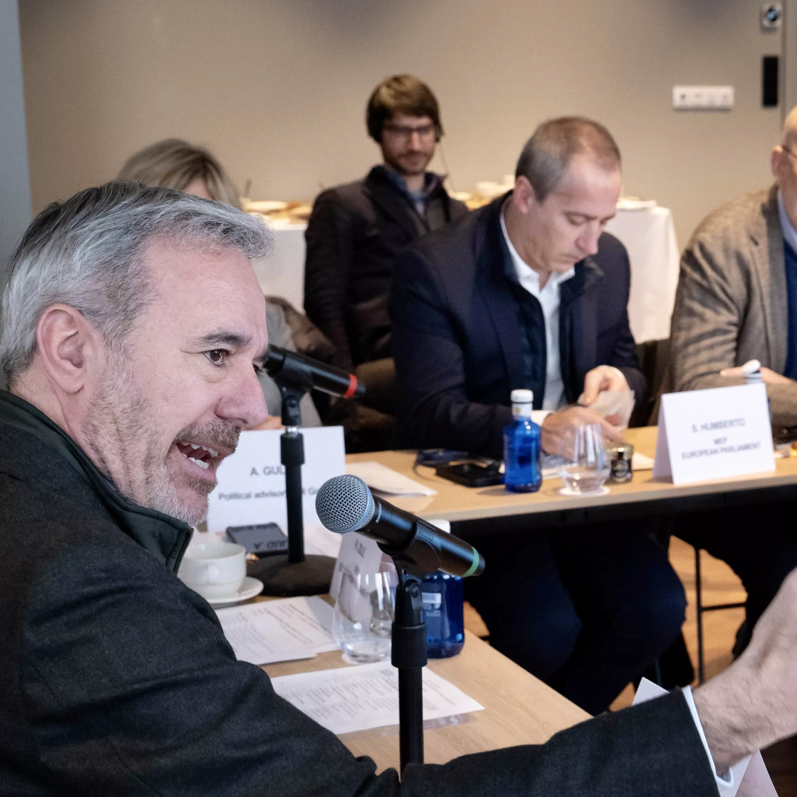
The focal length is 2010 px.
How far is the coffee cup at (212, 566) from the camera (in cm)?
264.1
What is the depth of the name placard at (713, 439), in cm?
340.5
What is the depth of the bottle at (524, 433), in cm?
332.1
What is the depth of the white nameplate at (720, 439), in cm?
340.5
